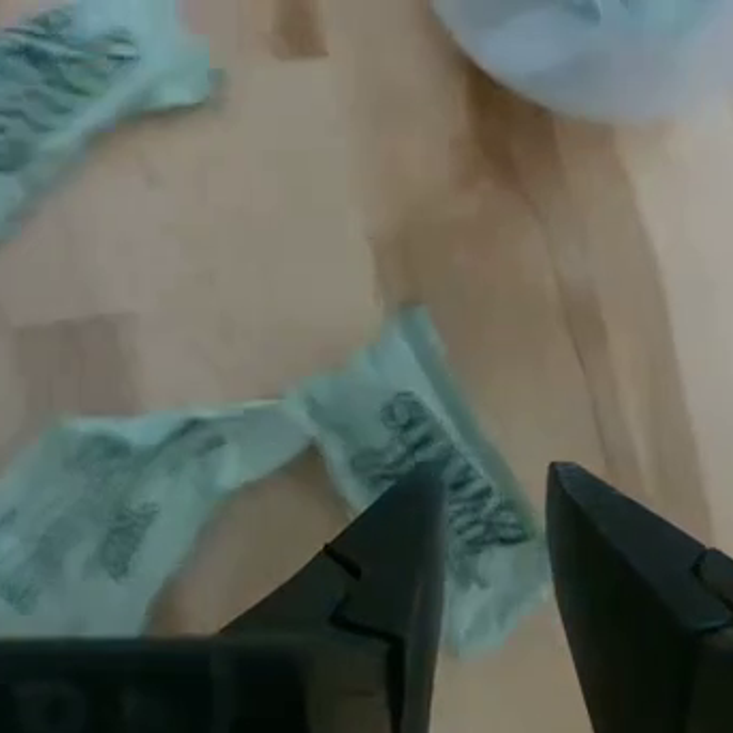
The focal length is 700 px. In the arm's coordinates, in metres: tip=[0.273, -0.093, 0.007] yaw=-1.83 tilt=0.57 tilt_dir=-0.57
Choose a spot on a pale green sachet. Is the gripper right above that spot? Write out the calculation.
Pale green sachet: pixel (385, 413)
Going straight down, the gripper lands at: (485, 500)
Error right in the image ≈ -0.018 m
Error up in the image ≈ 0.016 m
Image right, in the arm's axes = (cos(yaw), sin(yaw)) = (cos(-1.83), sin(-1.83)) = (-0.256, -0.967)
Image up, in the arm's axes = (-sin(yaw), cos(yaw)) = (0.967, -0.256)
Move = error right × image right + error up × image up = -0.018 × (-0.256, -0.967) + 0.016 × (0.967, -0.256) = (0.020, 0.013) m
New position = tip + move = (0.273, -0.093) + (0.020, 0.013) = (0.293, -0.080) m
Distance to move = √(0.020² + 0.013²) = 0.024 m
Lined up (within 0.02 m)? 0.024 ≥ 0.02, so no
